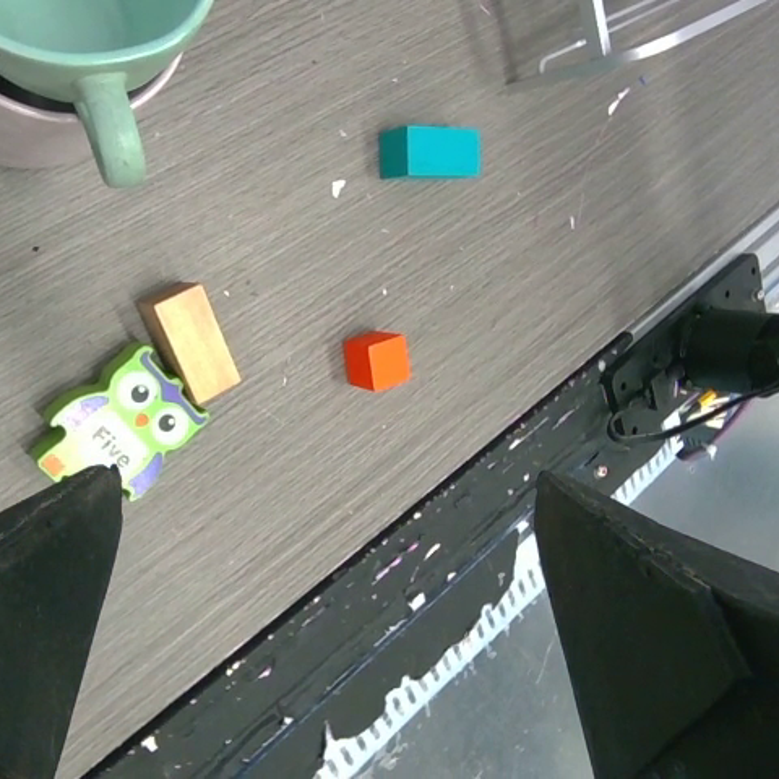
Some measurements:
Moving the teal block at (426,153) over to the green owl block at (129,417) requires a horizontal shift in the frame to the left.
Vertical direction of the teal block at (426,153) from the brown block at (177,312) in the frame: up
camera-frame move from the brown block at (177,312) to the green owl block at (129,417): 22 millimetres left, 46 millimetres down and 3 millimetres forward
